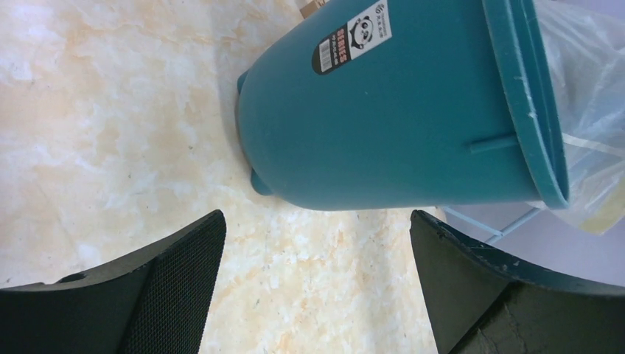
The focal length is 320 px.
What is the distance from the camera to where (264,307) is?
349 mm

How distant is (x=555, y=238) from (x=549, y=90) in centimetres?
54.6

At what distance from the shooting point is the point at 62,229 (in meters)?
0.23

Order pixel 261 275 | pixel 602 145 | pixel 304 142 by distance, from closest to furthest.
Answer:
pixel 304 142 → pixel 261 275 → pixel 602 145

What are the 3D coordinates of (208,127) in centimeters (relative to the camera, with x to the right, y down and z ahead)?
(-11.4, -5.2, 33.3)

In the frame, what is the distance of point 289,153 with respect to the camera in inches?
11.68

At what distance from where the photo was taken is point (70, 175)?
238 mm

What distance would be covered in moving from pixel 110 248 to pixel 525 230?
2.595ft

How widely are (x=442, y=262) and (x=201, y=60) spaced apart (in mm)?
325

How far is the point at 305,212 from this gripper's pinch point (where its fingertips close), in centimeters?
27.4

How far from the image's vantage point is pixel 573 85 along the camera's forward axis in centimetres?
40.6

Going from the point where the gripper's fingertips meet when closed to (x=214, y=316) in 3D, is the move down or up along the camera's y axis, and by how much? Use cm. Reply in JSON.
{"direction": "down", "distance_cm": 11.5}

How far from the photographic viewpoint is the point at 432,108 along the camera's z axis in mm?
198

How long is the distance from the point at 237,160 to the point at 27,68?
18.5 centimetres

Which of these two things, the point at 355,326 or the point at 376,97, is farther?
the point at 355,326

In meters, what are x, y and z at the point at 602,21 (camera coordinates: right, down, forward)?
(0.377, -0.206, 0.418)

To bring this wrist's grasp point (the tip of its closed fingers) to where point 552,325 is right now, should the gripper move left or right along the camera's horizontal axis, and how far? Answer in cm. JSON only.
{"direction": "right", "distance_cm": 4.4}

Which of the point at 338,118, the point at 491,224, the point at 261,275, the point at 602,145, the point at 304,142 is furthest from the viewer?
the point at 491,224

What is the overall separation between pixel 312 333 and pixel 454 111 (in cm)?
32.4

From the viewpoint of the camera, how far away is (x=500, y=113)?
0.17 m

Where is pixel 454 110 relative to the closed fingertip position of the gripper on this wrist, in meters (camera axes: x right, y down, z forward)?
(0.081, -0.059, 0.040)

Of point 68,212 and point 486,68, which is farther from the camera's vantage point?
point 68,212

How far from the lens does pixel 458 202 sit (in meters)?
0.24

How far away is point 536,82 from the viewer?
0.28m

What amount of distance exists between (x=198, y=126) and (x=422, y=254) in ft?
0.88

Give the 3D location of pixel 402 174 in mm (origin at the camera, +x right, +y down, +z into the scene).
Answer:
(62, -2, 234)
